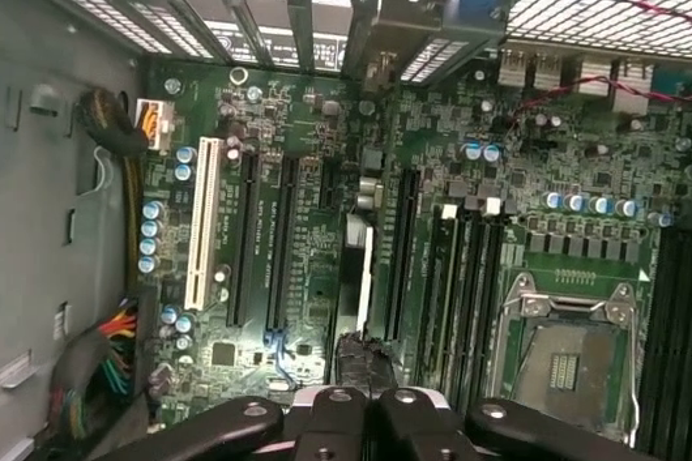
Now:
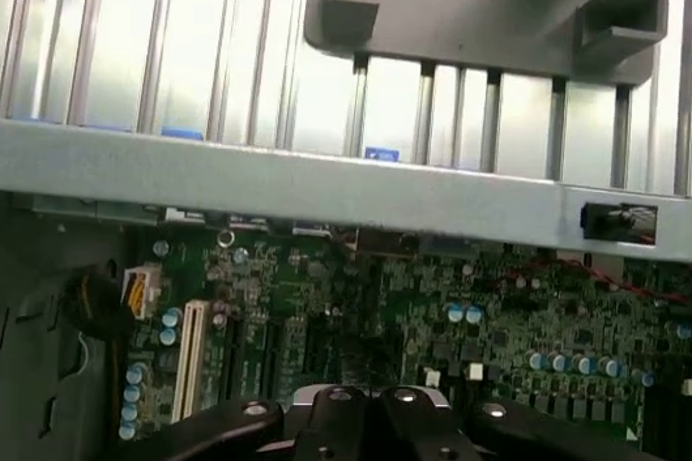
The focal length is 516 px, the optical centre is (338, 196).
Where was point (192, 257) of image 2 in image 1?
[205, 96]
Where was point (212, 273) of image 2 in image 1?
[225, 108]
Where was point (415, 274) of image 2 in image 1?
[432, 114]
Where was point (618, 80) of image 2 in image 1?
out of view
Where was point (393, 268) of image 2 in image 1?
[410, 107]
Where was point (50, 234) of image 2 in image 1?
[60, 29]
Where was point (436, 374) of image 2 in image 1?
[453, 208]
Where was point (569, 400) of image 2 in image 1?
[585, 241]
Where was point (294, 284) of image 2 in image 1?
[309, 123]
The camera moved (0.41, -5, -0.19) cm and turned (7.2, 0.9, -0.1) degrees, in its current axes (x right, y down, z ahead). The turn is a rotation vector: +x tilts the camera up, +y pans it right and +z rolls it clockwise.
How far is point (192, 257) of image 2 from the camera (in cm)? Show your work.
Same point in image 1: (205, 96)
Lens distortion: small
Without the rotation = (205, 96) rotated by (-7.2, -0.9, 0.1) degrees = (199, 162)
Disparity in y = 162 - 257 = -95 px
Pixels from centre = 162 - 196 = -34 px
Depth = (focal length * move down - pixels from centre * move ahead) / disparity = (516 * (-5) - (-34) * (-0.19)) / (-95) = (-2580 - 6.46) / (-95) = -2586.46 / (-95) = 27.2 cm
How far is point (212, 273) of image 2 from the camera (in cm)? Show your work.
Same point in image 1: (225, 108)
Lens distortion: small
Without the rotation = (225, 108) rotated by (-7.2, -0.9, 0.1) degrees = (218, 173)
Disparity in y = 173 - 273 = -100 px
Pixels from centre = 173 - 196 = -23 px
Depth = (focal length * move down - pixels from centre * move ahead) / disparity = (516 * (-5) - (-23) * (-0.19)) / (-100) = (-2580 - 4.37) / (-100) = -2584.37 / (-100) = 25.8 cm
